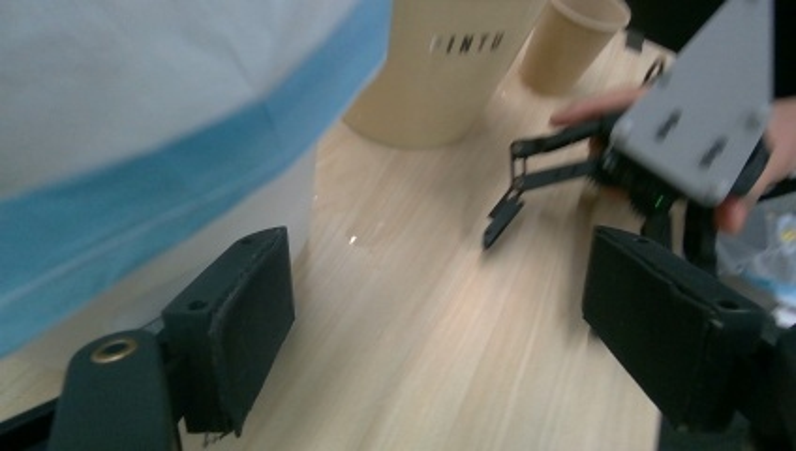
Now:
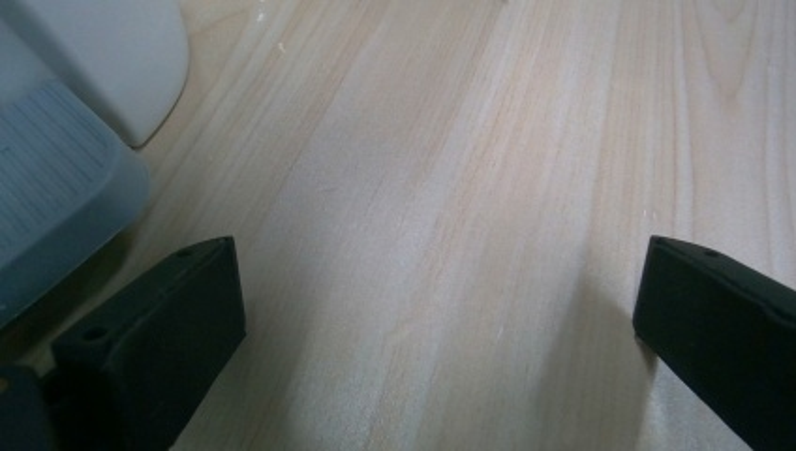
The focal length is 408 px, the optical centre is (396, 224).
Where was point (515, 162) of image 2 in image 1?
[451, 327]
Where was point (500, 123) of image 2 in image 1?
[450, 304]
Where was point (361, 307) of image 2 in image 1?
[367, 383]
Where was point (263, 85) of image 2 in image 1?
[339, 254]
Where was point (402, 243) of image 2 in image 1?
[391, 357]
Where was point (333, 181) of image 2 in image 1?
[365, 317]
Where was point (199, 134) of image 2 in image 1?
[304, 275]
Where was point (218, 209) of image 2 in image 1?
[309, 320]
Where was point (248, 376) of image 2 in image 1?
[314, 404]
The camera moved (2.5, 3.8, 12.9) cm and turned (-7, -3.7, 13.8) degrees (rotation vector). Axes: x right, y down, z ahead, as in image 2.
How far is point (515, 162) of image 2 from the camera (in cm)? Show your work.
Same point in image 1: (451, 327)
Lens distortion: small
Corrected for the turn = (451, 327) rotated by (7, 3.7, -13.8) degrees = (493, 258)
Parallax in y = 258 - 162 = 96 px
Pixels from centre = 258 - 224 = 34 px
Depth = (focal length * move down - pixels from centre * move ahead) / parallax = (408 * 3.8 - 34 * 12.9) / 96 = (1550.4 - 438.6) / 96 = 1111.8 / 96 = 11.6 cm
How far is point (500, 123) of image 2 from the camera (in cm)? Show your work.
Same point in image 1: (450, 304)
Lens distortion: small
Corrected for the turn = (450, 304) rotated by (7, 3.7, -13.8) degrees = (488, 236)
Parallax in y = 236 - 123 = 113 px
Pixels from centre = 236 - 224 = 12 px
Depth = (focal length * move down - pixels from centre * move ahead) / parallax = (408 * 3.8 - 12 * 12.9) / 113 = (1550.4 - 154.8) / 113 = 1395.6 / 113 = 12.4 cm
